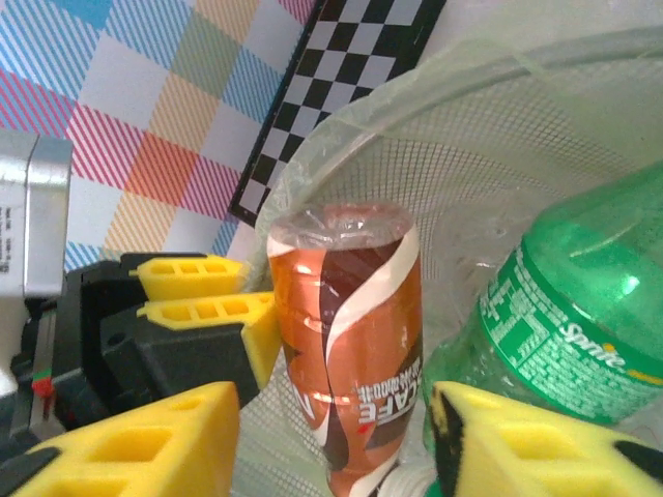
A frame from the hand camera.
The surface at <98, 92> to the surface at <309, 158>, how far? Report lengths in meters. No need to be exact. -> 0.46 m
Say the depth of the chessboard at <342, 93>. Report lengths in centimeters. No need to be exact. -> 51 cm
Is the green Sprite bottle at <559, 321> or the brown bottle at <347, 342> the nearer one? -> the green Sprite bottle
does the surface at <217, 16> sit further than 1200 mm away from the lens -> no
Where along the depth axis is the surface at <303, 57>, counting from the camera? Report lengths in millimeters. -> 566 mm
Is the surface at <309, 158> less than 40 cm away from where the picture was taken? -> yes
